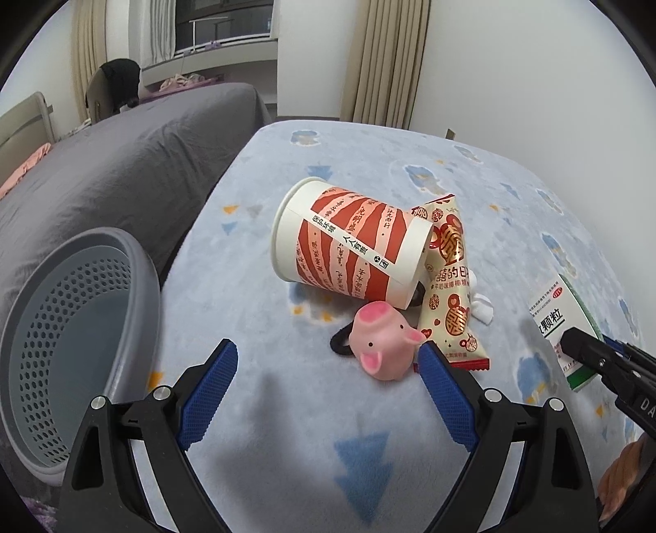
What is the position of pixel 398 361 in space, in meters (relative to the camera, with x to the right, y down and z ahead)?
(0.037, 0.046, 0.123)

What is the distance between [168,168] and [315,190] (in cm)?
54.5

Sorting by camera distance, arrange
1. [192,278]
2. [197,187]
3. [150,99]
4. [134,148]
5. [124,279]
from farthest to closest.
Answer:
1. [150,99]
2. [197,187]
3. [134,148]
4. [124,279]
5. [192,278]

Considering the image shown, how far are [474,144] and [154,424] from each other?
130.3 cm

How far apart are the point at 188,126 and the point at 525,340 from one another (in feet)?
2.667

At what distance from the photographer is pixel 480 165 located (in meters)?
0.407

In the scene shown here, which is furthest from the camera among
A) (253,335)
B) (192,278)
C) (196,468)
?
(192,278)

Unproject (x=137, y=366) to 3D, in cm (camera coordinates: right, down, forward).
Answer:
(-11.9, 5.7, 11.5)

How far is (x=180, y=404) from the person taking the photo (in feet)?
0.211

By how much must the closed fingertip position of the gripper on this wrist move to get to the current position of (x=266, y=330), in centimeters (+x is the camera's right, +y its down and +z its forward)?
(-4.0, 0.2, 2.8)

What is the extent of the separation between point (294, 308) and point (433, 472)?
5.58 inches

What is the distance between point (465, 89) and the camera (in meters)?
0.867

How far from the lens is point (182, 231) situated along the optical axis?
0.572m

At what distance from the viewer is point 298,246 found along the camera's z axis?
0.455 ft

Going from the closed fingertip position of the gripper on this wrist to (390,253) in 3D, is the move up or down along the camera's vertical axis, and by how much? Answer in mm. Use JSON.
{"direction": "up", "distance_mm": 45}

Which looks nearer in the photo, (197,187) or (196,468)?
(196,468)

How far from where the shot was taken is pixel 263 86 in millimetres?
1901

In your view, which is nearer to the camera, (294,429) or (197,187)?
(294,429)

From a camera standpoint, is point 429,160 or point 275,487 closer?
point 275,487

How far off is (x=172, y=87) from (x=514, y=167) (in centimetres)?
252.1

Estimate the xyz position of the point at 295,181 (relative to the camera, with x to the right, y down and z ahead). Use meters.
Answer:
(-0.040, -0.110, 0.282)

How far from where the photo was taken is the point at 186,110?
0.535 metres

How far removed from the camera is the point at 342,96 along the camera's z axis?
161.4 cm

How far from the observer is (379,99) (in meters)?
1.506

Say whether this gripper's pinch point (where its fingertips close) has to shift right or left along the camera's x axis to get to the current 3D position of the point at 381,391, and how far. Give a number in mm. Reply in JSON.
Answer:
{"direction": "right", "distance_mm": 31}

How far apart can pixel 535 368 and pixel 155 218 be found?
2.210 ft

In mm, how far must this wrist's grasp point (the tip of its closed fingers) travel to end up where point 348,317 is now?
42
